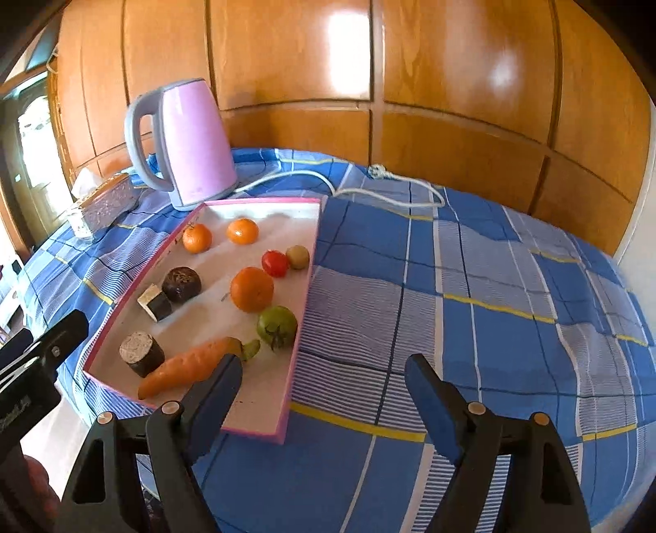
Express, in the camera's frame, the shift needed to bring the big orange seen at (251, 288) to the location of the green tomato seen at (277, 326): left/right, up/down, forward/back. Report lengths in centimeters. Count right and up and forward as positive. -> +2.7, -2.8, -2.8
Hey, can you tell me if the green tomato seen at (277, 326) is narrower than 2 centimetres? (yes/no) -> no
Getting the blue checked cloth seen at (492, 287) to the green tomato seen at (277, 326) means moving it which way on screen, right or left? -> left
